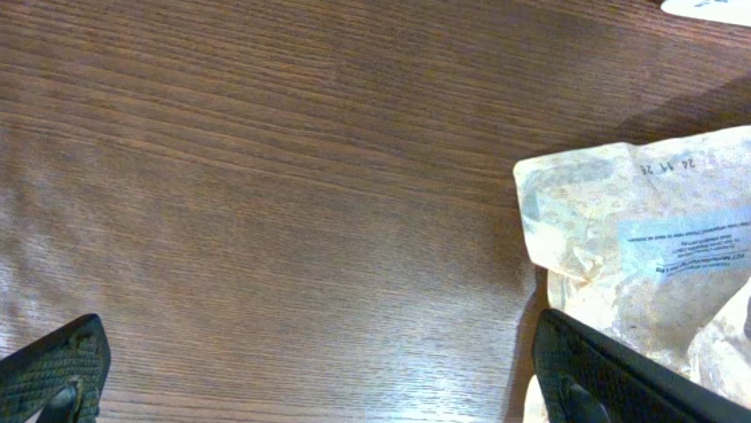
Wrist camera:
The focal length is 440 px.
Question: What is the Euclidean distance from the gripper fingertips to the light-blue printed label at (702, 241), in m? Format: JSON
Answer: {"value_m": 0.26}

